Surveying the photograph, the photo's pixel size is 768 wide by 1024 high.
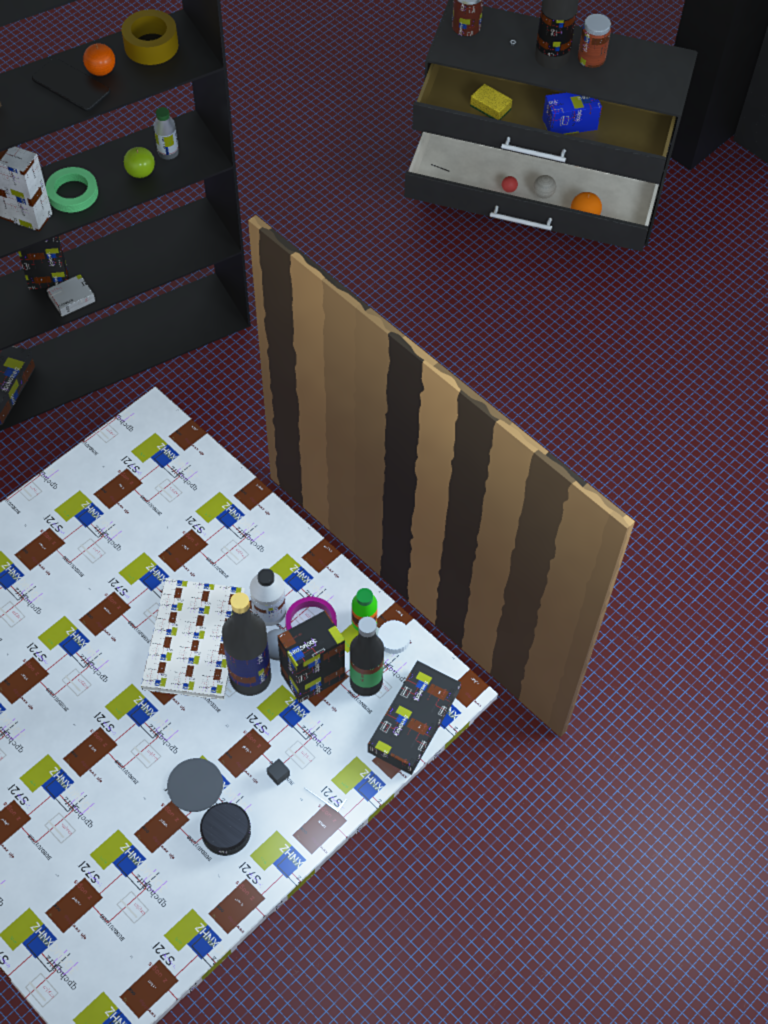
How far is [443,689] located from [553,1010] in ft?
2.845

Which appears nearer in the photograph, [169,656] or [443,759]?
[169,656]

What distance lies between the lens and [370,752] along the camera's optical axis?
2624 millimetres

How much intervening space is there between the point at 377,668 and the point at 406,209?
1.935 meters

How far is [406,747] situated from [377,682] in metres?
0.130

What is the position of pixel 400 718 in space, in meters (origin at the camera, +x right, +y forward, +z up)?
(0.029, 2.620, -0.362)

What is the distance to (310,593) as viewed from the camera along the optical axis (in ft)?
9.148

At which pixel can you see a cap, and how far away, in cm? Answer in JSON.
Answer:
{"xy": [394, 636], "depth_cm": 272.5}

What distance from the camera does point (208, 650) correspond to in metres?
2.705

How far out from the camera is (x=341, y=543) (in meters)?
3.630

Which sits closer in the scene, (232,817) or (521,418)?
(232,817)

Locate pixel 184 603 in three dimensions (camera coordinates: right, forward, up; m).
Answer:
(-0.367, 2.753, -0.168)

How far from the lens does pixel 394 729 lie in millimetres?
2610

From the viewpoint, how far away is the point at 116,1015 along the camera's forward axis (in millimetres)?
2397

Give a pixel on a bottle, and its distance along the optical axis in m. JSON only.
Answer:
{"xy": [246, 648], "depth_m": 2.517}

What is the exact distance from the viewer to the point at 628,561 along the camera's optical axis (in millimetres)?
3620

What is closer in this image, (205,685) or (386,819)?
(205,685)

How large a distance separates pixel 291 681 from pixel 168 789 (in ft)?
0.925

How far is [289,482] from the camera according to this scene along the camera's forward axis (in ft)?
11.946
